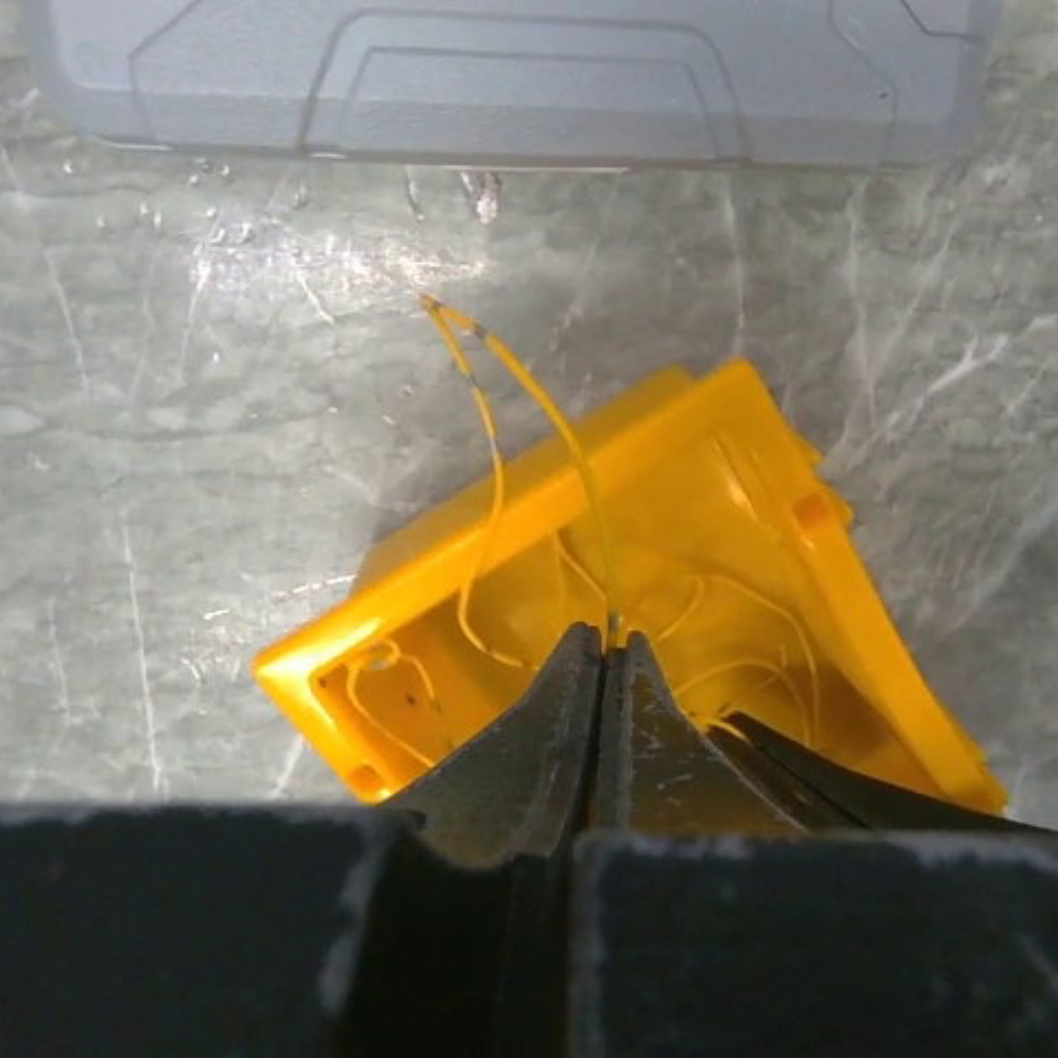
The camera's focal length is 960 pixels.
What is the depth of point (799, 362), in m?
0.267
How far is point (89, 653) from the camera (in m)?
0.269
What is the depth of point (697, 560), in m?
0.274
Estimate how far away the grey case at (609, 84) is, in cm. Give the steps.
True size ~ 19.2 cm
Opposite edges: (40, 84), (979, 84)
Apparent size = 979 - 40 = 939 px
Depth = focal length * true size / apparent size = 960 * 19.2 / 939 = 19.6 cm
